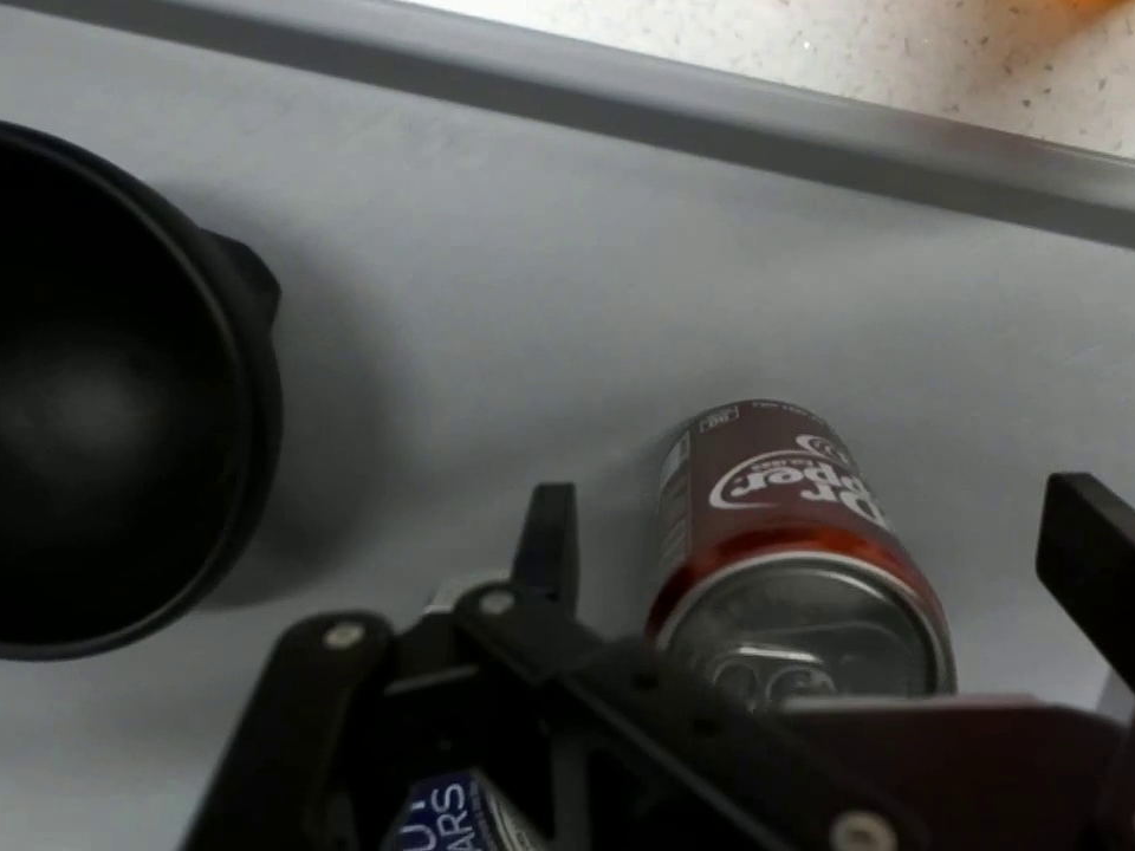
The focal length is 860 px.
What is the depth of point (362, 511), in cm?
25.8
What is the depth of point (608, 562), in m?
0.259
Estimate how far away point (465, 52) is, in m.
0.212
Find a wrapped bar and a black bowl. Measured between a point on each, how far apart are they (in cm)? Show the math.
Wrapped bar: at (449, 814), depth ~ 26.1 cm
Black bowl: at (66, 397), depth ~ 23.5 cm
Difference in the image plane ~ 15.9 cm
Depth difference = 26.1 - 23.5 = 2.6 cm
Distance = sqrt(difference in the image plane**2 + depth difference**2) = sqrt(15.9**2 + 2.6**2) = 16.1 cm
